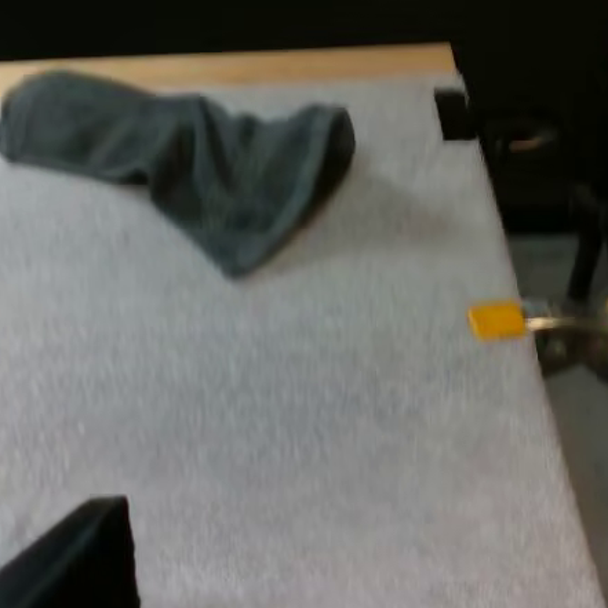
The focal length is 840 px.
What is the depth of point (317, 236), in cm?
57.5
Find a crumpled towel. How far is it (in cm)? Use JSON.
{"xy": [196, 150], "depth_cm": 59.1}
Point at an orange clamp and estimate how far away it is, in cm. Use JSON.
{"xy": [581, 317], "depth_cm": 54.3}
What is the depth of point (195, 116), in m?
0.60
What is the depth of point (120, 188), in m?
0.61
